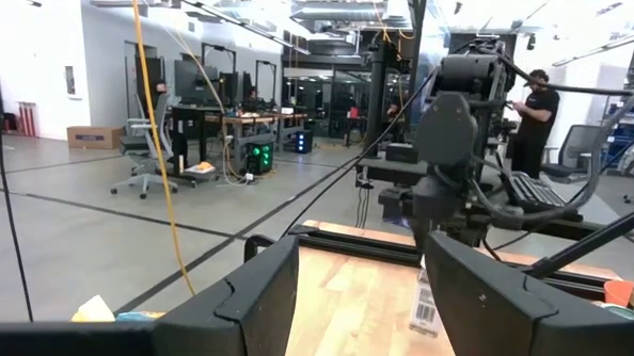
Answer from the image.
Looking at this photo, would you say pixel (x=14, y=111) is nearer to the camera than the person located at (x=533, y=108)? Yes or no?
No.

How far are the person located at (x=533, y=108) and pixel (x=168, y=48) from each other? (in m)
5.59

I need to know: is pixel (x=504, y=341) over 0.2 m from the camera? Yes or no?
No.

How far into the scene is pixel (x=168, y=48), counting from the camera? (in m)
5.99

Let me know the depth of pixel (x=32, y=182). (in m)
3.99

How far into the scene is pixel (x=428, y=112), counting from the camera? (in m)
0.37

